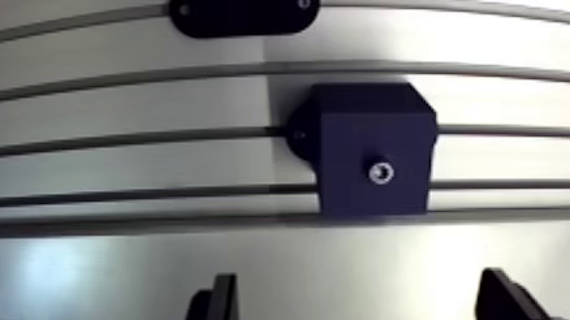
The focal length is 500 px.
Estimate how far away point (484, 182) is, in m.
0.406
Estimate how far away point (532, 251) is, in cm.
42.6
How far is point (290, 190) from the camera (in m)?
0.412
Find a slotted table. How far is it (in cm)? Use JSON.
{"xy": [48, 119], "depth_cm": 37.2}
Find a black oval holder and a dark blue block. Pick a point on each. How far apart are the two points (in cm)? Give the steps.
Black oval holder: pixel (242, 3), depth: about 31.9 cm
Dark blue block: pixel (367, 146), depth: about 31.1 cm
Difference in the image plane: about 13.0 cm
Depth difference = 31.9 - 31.1 = 0.8 cm
Distance = sqrt(difference in the image plane^2 + depth difference^2) = sqrt(13.0^2 + 0.8^2) = 13.0 cm
